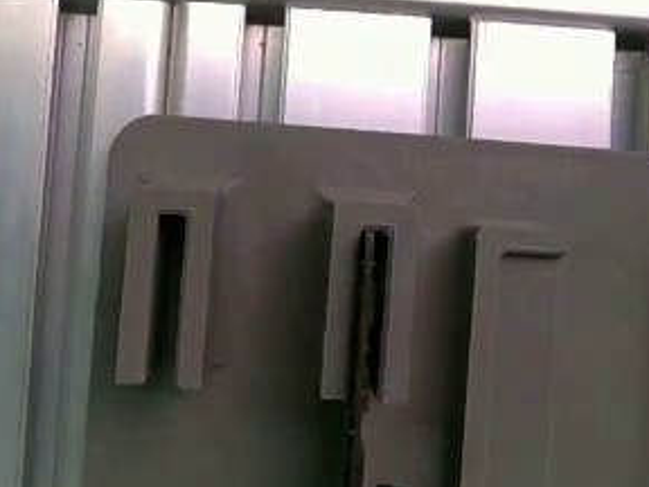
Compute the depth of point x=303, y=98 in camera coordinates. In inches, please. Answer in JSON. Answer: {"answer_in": 7.3}
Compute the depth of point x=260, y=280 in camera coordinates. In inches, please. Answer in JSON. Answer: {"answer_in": 7.1}
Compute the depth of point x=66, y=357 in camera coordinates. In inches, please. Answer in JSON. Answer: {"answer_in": 7.3}
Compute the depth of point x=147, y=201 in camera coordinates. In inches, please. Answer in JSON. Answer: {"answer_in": 6.3}
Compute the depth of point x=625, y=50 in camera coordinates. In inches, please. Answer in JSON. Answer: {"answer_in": 7.6}
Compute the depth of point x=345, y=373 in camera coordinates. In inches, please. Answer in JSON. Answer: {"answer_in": 6.7}
